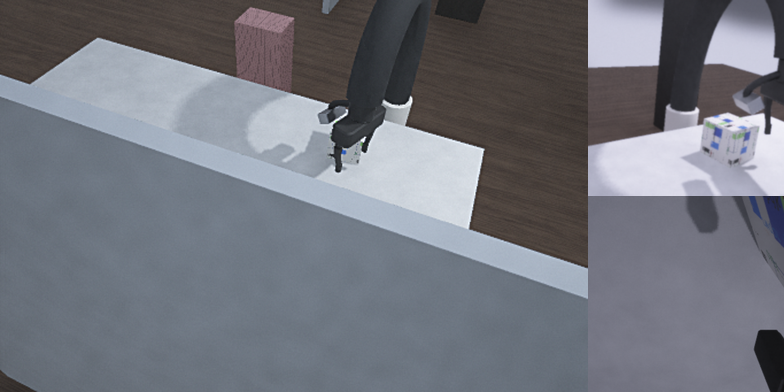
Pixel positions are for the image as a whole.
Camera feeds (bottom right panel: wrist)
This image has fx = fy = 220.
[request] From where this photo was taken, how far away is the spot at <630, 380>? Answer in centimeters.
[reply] Approx. 21.1cm
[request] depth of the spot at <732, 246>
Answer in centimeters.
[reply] Approx. 13.4cm
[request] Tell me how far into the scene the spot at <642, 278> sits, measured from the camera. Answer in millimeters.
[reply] Approx. 147mm
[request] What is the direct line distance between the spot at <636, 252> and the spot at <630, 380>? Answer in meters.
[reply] Approx. 0.132m
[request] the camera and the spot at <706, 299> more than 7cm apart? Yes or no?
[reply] Yes
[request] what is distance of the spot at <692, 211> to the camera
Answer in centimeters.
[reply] Approx. 12.2cm
